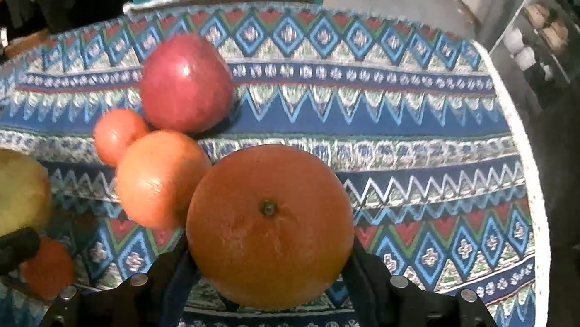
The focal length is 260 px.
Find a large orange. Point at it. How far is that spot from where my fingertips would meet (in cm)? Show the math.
Where the fingertips would meet: at (271, 236), depth ≈ 12.9 cm
Large orange: at (271, 222), depth ≈ 8.3 cm
Ahead = object depth - fingertip depth = 8.3 - 12.9 = -4.6 cm
Right of the fingertips ≈ 0.0 cm
Down from the fingertips ≈ -1.8 cm
Total distance = √(ahead² + right² + down²) = √((-4.6)² + 0.0² + (-1.8)²) = 4.9 cm
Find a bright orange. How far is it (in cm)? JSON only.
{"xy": [117, 128], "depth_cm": 15.2}
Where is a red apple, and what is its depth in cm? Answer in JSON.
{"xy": [186, 89], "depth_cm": 14.1}
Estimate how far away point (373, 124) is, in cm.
20.0
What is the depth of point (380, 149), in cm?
19.2
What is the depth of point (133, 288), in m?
0.067
